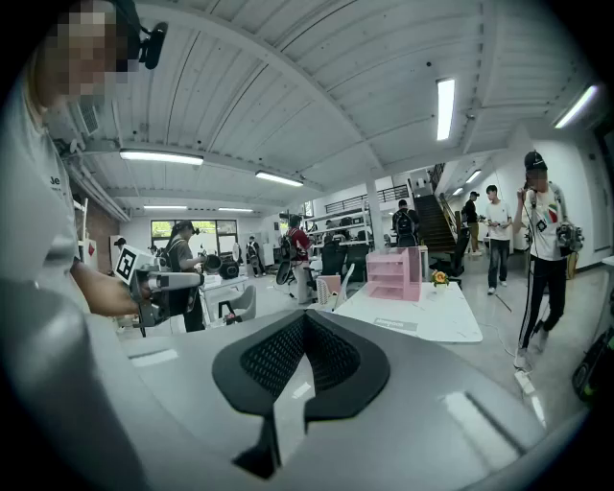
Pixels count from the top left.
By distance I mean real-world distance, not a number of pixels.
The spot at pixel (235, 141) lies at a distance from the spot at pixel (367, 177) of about 3.32 m.
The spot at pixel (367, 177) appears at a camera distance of 3.67 m.
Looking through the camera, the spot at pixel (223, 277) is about 1.83 m away.
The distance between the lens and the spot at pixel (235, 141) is 1.96 m.
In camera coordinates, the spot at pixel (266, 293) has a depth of 3.50 m.
